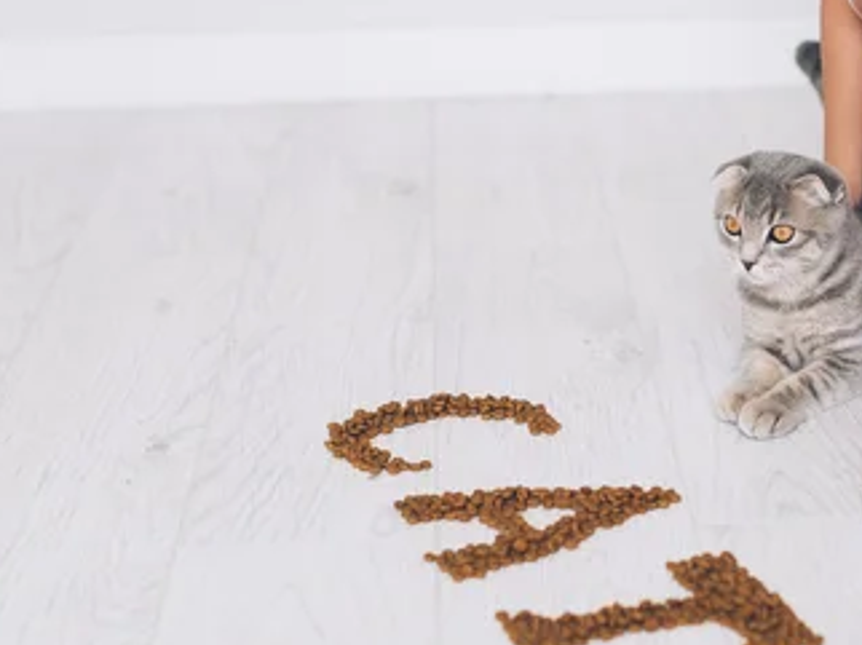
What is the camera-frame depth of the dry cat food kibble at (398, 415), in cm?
170.2
